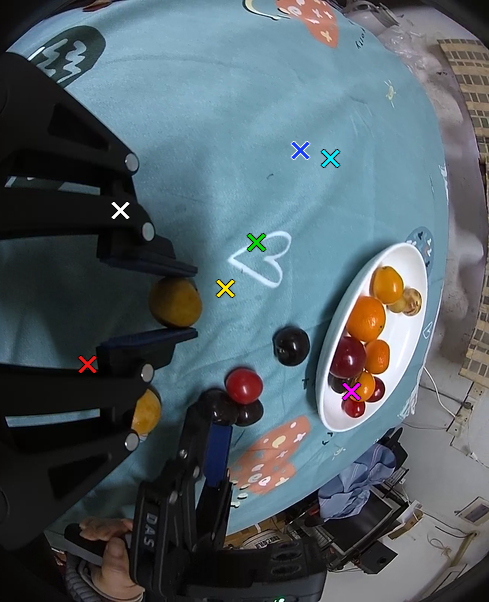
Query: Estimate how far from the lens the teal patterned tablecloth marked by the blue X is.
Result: 15.3cm
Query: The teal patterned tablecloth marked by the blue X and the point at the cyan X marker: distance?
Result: 3.4cm
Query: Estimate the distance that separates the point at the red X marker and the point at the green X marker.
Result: 14.5cm
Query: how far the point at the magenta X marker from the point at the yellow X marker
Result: 20.8cm
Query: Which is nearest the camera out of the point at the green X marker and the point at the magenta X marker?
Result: The point at the green X marker
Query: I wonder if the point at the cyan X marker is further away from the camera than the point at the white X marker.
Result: Yes
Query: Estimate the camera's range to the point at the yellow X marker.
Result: 15.7cm
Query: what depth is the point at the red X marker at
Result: 12.0cm
